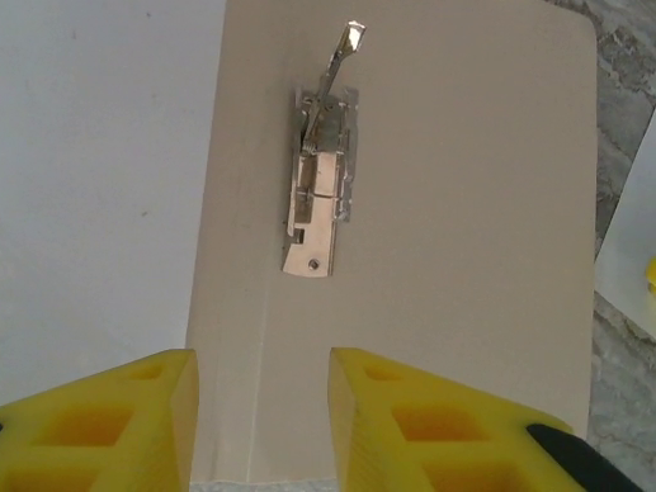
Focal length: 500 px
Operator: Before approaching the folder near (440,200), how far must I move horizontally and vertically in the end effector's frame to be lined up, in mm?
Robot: right by 107 mm; down by 64 mm
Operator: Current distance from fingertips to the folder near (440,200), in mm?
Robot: 235 mm
